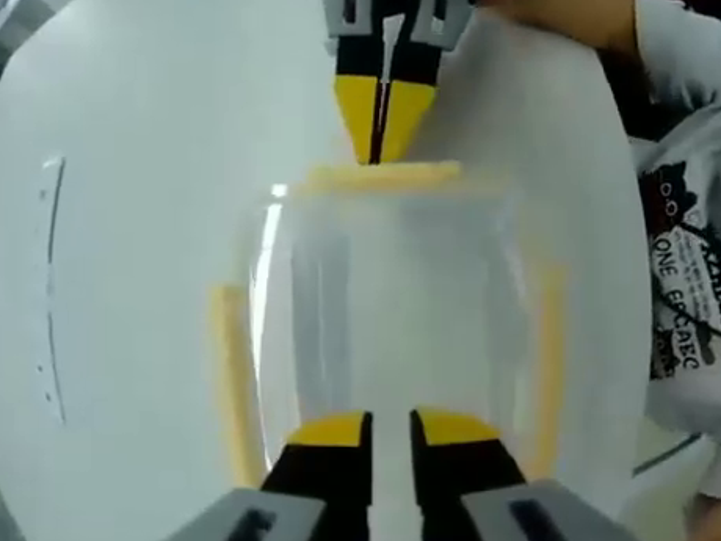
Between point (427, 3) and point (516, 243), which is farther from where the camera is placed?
point (516, 243)

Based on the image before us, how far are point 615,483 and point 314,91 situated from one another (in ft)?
1.353

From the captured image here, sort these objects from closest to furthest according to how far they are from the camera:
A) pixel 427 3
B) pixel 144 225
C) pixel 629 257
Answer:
pixel 427 3 → pixel 629 257 → pixel 144 225

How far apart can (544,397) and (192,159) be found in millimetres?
318

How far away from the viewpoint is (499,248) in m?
0.204

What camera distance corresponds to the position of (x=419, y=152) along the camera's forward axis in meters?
0.215

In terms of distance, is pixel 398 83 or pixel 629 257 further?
pixel 629 257

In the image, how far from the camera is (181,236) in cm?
22.6

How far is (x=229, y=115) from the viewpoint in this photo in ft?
0.760

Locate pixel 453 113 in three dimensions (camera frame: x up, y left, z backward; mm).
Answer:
(114, -66, -216)

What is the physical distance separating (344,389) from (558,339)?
14.9cm

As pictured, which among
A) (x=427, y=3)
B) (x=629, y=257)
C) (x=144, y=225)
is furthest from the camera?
(x=144, y=225)

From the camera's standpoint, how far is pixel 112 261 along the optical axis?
232 mm

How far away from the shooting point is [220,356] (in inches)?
8.49

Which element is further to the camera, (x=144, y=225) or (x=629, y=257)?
(x=144, y=225)

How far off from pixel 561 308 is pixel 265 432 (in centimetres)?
22.3

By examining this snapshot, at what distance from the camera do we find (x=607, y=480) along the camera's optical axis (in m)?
0.177

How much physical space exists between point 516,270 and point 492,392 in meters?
0.083

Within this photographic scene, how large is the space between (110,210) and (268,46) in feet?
0.671

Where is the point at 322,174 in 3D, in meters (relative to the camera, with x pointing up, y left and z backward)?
(0.065, 0.027, -0.220)

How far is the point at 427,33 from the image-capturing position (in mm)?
132

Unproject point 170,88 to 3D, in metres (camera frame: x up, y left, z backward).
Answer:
(0.168, 0.185, -0.243)

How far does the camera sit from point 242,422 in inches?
8.28
